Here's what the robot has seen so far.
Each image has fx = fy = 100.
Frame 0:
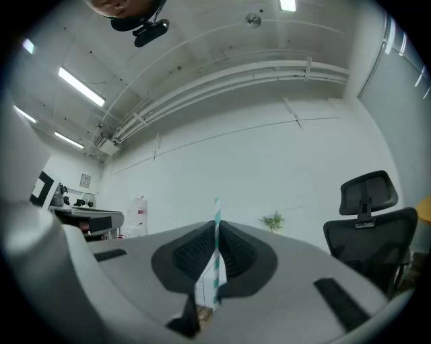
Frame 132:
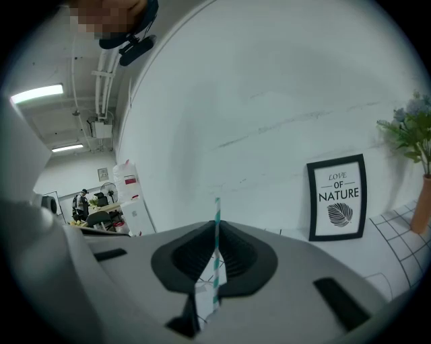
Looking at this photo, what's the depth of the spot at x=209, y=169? 39.1cm.
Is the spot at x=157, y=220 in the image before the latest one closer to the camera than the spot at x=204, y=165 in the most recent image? No.
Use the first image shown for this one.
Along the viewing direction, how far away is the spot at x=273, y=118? 118.6cm.
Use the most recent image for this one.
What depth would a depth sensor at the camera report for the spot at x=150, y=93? 60.8cm.
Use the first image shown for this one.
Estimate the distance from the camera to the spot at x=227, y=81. 113.6cm.
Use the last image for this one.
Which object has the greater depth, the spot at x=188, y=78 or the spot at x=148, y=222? The spot at x=148, y=222.
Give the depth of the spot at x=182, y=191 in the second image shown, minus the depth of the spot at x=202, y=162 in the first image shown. -84.3cm.
